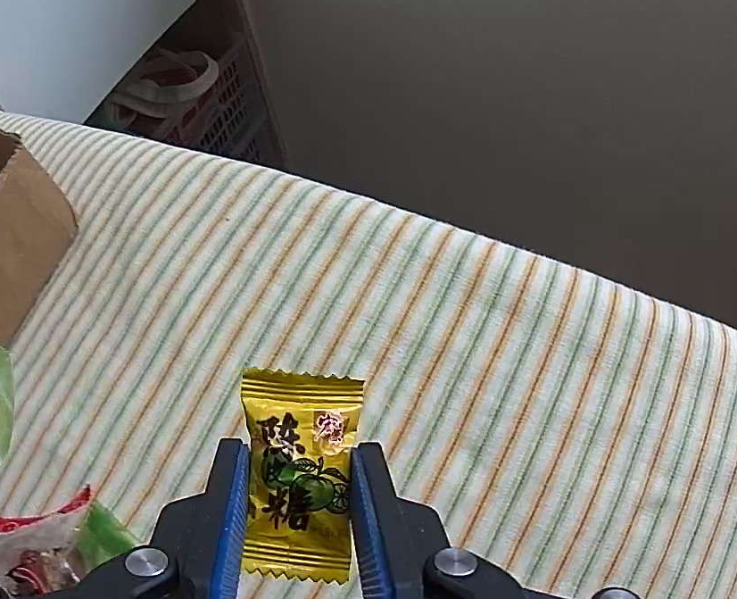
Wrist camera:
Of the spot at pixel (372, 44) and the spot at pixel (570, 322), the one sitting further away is the spot at pixel (372, 44).
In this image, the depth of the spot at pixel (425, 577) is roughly 7.7 cm.
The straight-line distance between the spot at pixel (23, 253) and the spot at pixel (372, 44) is 57.0 cm.
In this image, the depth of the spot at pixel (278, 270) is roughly 22.3 cm.
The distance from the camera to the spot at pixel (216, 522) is 8.5 cm.
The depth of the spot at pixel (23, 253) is 20.5 cm.
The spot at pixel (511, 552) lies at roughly 17.0 cm from the camera.
